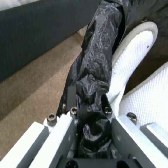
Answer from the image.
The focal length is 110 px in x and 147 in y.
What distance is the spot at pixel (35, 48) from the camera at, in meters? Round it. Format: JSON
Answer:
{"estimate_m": 0.37}
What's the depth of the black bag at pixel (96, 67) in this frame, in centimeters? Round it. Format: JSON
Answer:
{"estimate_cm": 11}
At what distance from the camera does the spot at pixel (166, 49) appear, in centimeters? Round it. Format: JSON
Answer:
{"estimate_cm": 19}
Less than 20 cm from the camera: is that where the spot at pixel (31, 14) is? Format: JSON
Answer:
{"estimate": false}
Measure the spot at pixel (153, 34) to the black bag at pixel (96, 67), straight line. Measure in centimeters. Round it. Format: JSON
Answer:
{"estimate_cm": 11}
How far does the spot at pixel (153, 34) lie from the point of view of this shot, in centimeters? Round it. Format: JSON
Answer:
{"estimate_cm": 17}
